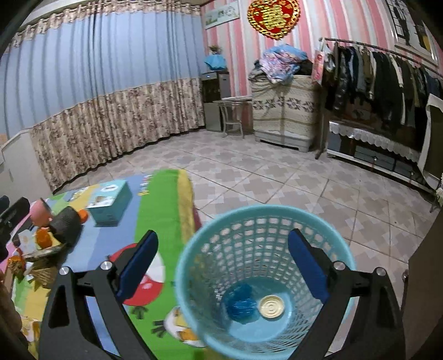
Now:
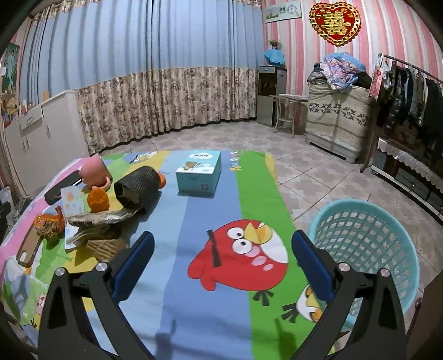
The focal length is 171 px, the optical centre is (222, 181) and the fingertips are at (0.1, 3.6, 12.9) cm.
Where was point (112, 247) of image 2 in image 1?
[47, 274]
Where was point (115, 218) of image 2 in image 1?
[49, 252]
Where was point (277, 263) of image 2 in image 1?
[154, 282]
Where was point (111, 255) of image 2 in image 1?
[47, 279]
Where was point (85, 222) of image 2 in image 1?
[31, 258]
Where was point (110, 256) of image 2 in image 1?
[46, 280]
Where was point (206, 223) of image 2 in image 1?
[107, 249]
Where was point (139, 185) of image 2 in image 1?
[64, 224]
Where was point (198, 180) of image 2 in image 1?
[103, 212]
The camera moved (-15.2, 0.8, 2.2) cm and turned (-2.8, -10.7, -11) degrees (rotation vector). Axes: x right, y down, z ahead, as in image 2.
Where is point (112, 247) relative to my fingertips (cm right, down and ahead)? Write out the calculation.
Same point in image 1: (47, 274)
Lens distortion: too large to triangulate
Depth by eye ~ 17.6 cm
Right of the camera ~ -14.2 cm
Down from the camera ~ 8.6 cm
Offset = (right, down, depth) - fingertips = (-14.2, 8.6, 17.6) - (0.1, 3.6, 12.9) = (-14.3, 5.0, 4.7) cm
Would the fingertips close on that exact spot? no
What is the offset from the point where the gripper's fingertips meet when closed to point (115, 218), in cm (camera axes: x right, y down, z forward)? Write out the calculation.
Same point in image 1: (49, 252)
Lens distortion: too large to triangulate
Depth by eye ~ 21.8 cm
Right of the camera ~ -16.2 cm
Down from the camera ~ 5.5 cm
Offset = (right, down, depth) - fingertips = (-16.2, 5.5, 21.8) - (0.1, 3.6, 12.9) = (-16.3, 1.9, 8.9) cm
Would the fingertips close on that exact spot? no
